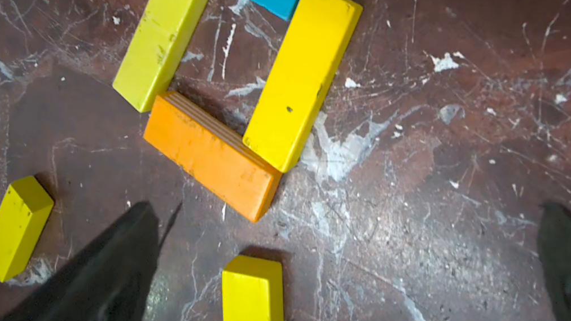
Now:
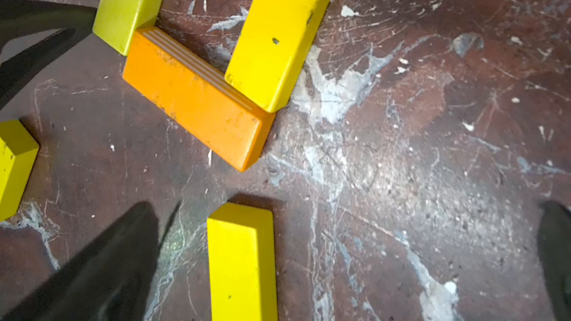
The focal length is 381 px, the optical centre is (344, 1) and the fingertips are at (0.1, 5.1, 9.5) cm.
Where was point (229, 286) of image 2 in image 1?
out of view
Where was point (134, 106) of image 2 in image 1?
[152, 164]
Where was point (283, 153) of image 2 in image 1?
[292, 208]
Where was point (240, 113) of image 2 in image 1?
[253, 169]
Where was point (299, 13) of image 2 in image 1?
[311, 86]
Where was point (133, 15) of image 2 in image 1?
[153, 79]
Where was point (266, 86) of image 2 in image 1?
[280, 148]
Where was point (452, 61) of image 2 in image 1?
[439, 127]
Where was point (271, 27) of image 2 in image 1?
[285, 97]
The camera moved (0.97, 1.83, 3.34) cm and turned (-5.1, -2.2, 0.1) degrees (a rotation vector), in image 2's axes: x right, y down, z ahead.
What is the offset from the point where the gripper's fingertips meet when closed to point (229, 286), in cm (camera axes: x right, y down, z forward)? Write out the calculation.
In image 1: out of view, so can't triangulate
Estimated depth ≈ 18.7 cm
Right of the camera ≈ -5.6 cm
Down from the camera ≈ 13.1 cm
From the fingertips = (right, down, depth) - fingertips = (-5.6, 13.1, 18.7) - (0.1, 5.1, 9.5) = (-5.7, 8.0, 9.2) cm
Would closing now pinch that exact spot? no
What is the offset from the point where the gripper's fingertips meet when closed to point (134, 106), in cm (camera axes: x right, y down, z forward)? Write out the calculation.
In image 1: (152, 164)
Lens distortion: small
Without the rotation = (152, 164) rotated by (5.1, 2.2, -0.1) degrees = (176, 123)
Disparity in x = 176 - 134 = 42 px
Pixels from centre = 176 - 344 = -168 px
Depth = (focal length * move right - pixels from centre * move ahead) / disparity = (381 * 0.97 - (-168) * 3.34) / 42 = (369.57 - (-561.12)) / 42 = 930.69 / 42 = 22.2 cm
Right of the camera ≈ -12.2 cm
Down from the camera ≈ 5.7 cm
From the fingertips = (right, down, depth) - fingertips = (-12.2, 5.7, 22.2) - (0.1, 5.1, 9.5) = (-12.3, 0.6, 12.7) cm
Would closing now pinch that exact spot? no
